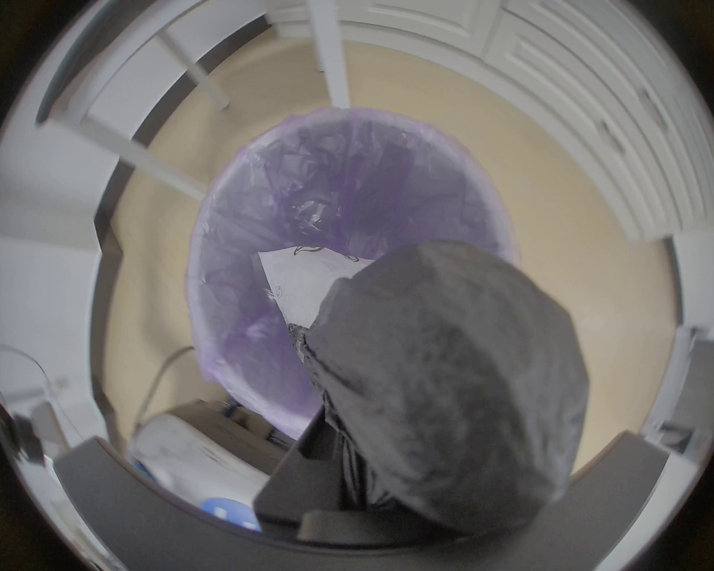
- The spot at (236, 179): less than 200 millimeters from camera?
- Yes.
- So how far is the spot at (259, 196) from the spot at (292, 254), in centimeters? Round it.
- 6 centimeters.
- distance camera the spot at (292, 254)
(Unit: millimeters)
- 158 millimeters.
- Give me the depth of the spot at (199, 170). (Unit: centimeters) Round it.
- 38 centimeters.
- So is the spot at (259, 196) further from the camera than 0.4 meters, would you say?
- No.
